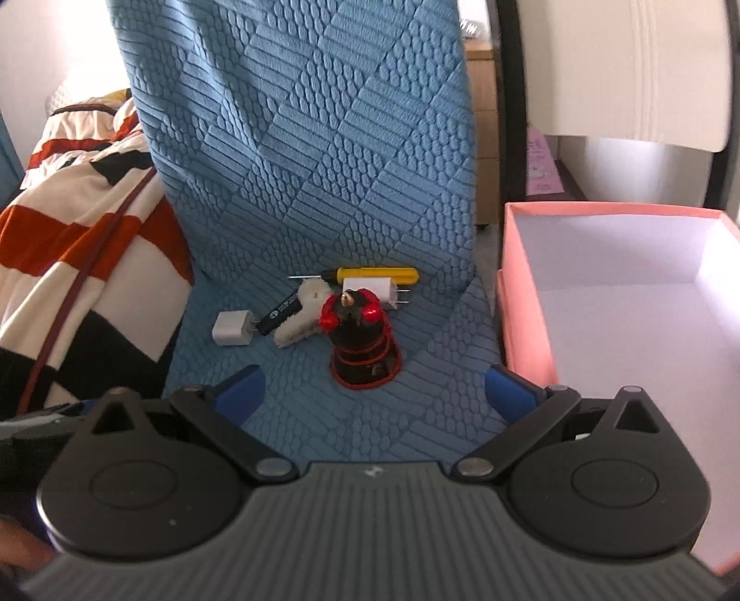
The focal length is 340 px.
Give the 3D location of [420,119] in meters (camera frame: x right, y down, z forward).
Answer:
(0.040, -0.153, 0.283)

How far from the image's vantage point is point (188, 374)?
36.4 centimetres

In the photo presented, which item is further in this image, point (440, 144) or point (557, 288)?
point (557, 288)

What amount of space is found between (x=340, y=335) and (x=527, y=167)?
241 millimetres

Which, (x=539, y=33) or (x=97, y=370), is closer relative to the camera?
(x=539, y=33)

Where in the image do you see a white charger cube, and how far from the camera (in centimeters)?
[231, 328], 38.4 centimeters

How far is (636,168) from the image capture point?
0.642 metres

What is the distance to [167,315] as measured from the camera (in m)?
0.373

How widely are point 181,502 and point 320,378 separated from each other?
0.308 metres

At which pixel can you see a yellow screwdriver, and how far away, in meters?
[379, 276], 0.387 meters

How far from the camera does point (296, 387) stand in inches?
13.40

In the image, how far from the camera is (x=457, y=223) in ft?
1.122

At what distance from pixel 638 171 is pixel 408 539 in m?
0.939

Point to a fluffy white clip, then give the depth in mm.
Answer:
(300, 320), 366 mm

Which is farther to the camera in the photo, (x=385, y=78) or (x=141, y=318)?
(x=141, y=318)

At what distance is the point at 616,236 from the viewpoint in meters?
0.302

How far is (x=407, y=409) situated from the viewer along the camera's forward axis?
302mm

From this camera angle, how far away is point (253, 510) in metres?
0.044

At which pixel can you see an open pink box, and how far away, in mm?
[527, 323], 233 mm

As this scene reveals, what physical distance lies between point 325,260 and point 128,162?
0.374 m

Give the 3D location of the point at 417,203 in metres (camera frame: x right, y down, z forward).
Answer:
(0.041, -0.085, 0.337)
